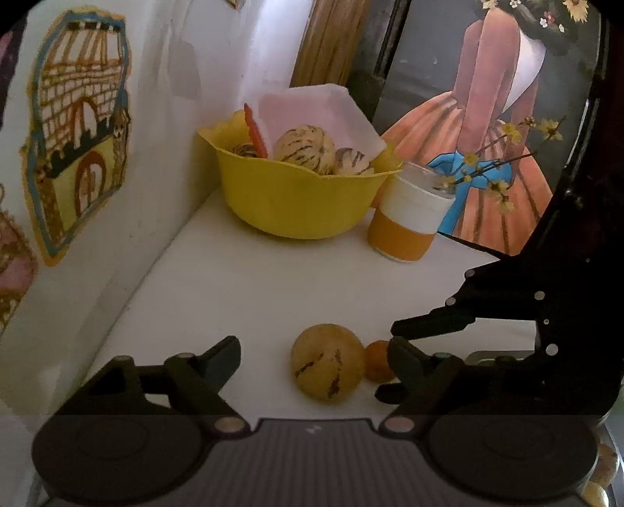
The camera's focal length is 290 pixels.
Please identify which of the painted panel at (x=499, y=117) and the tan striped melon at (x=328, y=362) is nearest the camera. The tan striped melon
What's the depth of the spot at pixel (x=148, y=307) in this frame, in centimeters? 18.0 centimeters
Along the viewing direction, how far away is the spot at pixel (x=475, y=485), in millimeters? 33 millimeters
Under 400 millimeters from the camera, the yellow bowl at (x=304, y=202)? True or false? True
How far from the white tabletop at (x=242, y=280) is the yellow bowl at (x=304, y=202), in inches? 3.3 inches
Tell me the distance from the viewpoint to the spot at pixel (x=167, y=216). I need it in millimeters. 223 millimeters
